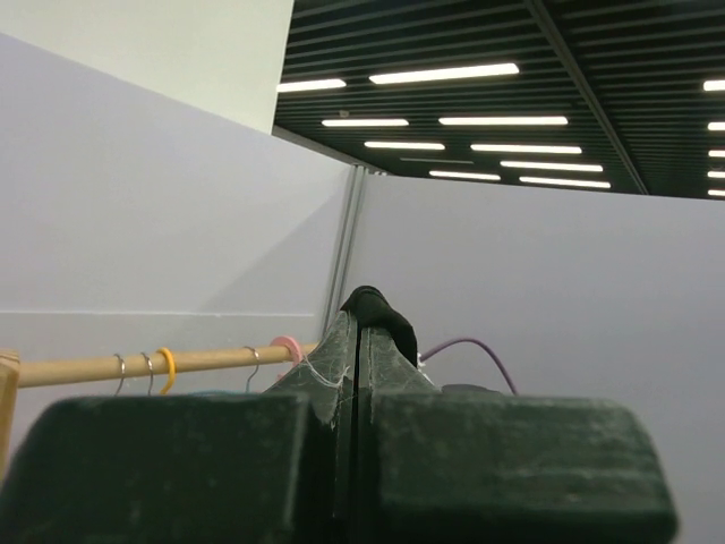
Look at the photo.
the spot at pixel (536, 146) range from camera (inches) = 164
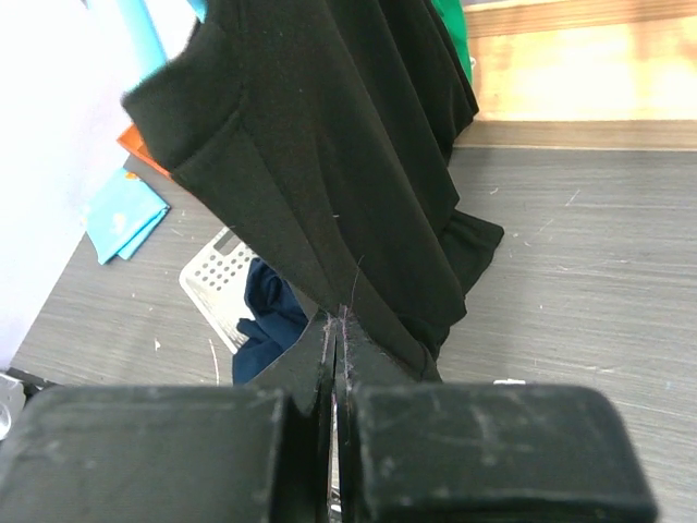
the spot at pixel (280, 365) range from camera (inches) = 4
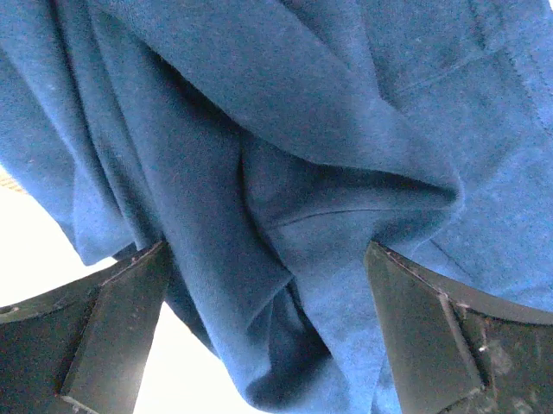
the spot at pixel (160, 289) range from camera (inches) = 5
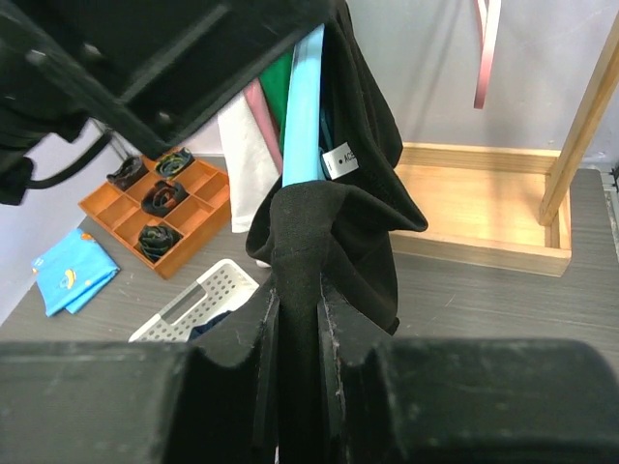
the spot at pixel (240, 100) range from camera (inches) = 13
